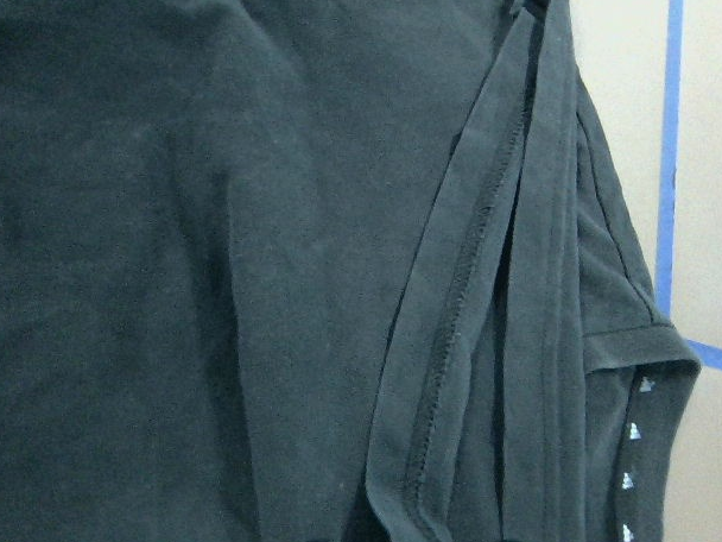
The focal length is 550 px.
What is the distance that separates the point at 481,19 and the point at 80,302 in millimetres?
194

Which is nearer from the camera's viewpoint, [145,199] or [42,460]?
[42,460]

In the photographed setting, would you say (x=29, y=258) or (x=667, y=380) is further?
(x=667, y=380)

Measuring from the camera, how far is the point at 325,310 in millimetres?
187

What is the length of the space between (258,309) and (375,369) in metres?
0.05

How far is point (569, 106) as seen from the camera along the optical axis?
0.766 ft

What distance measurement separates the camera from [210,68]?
0.608ft

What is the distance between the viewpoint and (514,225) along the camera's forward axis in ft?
0.72

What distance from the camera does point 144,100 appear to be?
182mm

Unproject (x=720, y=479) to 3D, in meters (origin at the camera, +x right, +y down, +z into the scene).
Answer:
(0.164, 0.095, 0.247)

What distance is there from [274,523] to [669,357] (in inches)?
6.76

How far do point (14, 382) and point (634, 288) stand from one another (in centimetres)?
23.4

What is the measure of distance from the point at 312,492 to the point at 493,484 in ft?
0.23

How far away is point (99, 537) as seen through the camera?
6.31 inches

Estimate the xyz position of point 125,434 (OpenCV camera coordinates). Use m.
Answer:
(-0.071, 0.049, 0.167)

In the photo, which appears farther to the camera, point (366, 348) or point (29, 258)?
point (366, 348)

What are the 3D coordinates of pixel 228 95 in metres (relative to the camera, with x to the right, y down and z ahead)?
(-0.044, -0.059, 0.185)

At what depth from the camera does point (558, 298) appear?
0.712 feet

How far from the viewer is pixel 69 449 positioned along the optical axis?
0.529ft

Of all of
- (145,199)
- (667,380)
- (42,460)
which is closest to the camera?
(42,460)

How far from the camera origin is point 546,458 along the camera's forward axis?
204mm

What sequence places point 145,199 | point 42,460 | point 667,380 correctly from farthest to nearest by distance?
point 667,380, point 145,199, point 42,460

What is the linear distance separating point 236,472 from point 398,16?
18.0 centimetres
